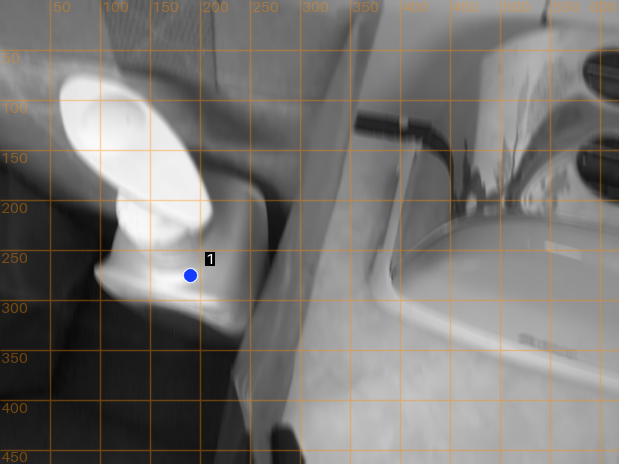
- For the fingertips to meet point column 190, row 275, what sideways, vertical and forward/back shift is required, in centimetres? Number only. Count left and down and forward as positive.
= [3.6, -0.8, 7.5]
